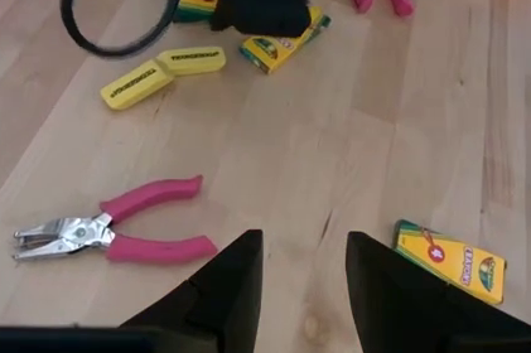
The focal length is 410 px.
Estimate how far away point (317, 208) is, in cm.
34.2
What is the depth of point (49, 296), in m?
0.27
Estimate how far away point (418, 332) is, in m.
0.07
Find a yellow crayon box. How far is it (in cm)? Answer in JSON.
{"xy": [460, 262], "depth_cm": 34.0}
